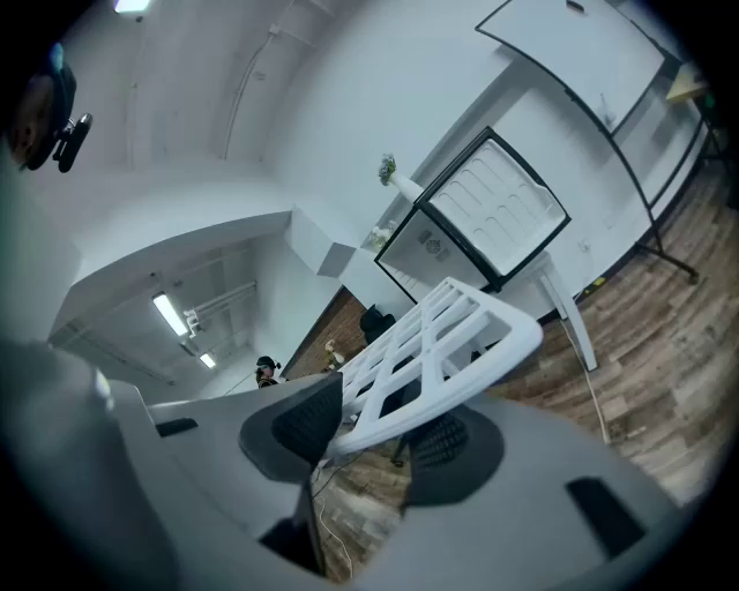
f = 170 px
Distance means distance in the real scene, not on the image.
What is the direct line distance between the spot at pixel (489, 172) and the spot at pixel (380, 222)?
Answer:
around 813 mm
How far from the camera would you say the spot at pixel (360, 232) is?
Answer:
around 1267 mm
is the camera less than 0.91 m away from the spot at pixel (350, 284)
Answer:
no
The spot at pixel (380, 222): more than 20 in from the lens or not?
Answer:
yes
